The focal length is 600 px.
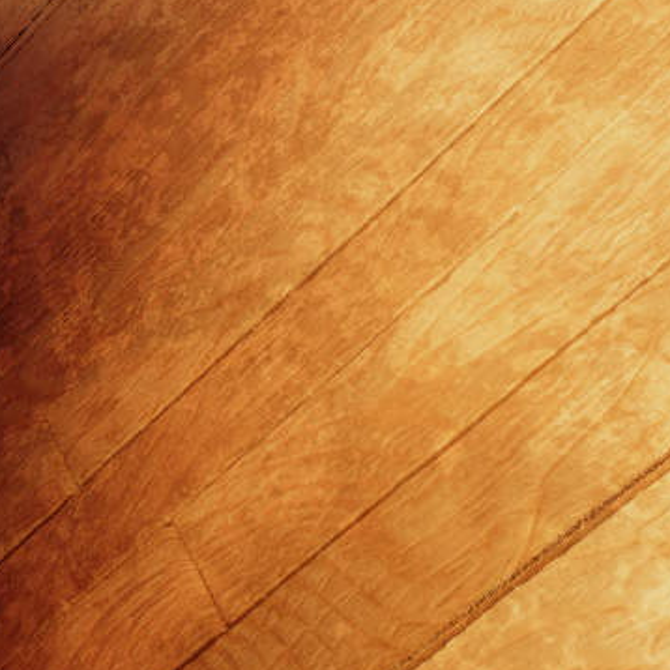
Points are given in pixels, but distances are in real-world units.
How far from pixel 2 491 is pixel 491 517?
1195mm

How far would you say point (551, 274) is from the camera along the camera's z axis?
1116 mm

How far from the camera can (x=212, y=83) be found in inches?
68.9

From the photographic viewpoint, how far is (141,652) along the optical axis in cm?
111

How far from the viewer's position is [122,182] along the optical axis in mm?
1741

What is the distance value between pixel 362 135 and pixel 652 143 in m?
0.58

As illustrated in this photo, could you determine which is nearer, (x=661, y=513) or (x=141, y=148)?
(x=661, y=513)

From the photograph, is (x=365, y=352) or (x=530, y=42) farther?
(x=530, y=42)

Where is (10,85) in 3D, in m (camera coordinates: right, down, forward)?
(-1.32, -1.00, 2.31)

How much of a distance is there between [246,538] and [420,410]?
0.41m

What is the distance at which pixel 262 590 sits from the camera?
1069 millimetres

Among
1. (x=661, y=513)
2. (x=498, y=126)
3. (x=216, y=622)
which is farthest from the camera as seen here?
(x=498, y=126)

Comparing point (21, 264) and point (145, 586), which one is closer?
point (145, 586)

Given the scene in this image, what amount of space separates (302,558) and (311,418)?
265mm

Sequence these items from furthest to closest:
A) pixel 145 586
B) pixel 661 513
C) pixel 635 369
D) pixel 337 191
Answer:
1. pixel 337 191
2. pixel 145 586
3. pixel 635 369
4. pixel 661 513

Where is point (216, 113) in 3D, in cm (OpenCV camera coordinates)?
(-35, -62, 169)

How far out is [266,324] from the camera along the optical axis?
1.31m

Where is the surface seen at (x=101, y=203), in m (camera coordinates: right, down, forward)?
(-0.71, -0.39, 1.74)

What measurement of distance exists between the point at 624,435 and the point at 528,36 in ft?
2.85

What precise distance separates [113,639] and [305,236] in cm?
95

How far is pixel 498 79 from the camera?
134cm

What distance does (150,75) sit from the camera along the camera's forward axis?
1.90 m

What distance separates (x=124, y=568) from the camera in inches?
47.2
